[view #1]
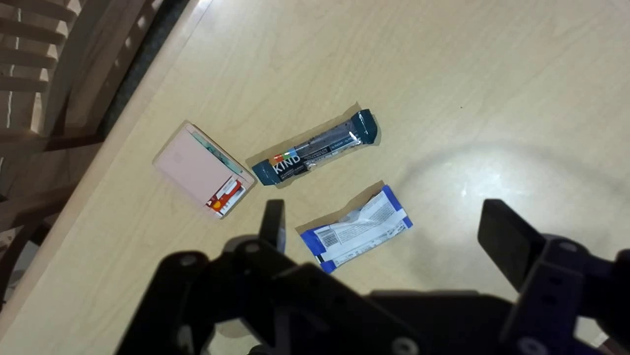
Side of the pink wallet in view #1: left.
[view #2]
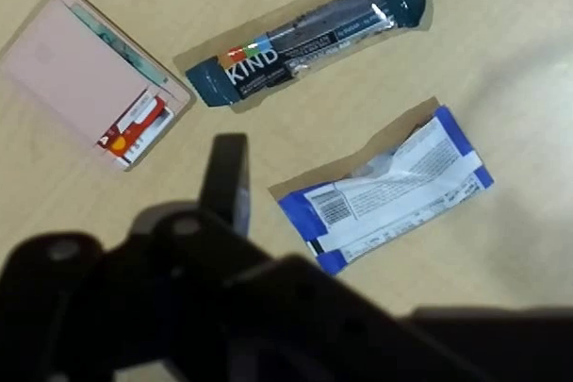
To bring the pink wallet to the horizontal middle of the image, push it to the right.
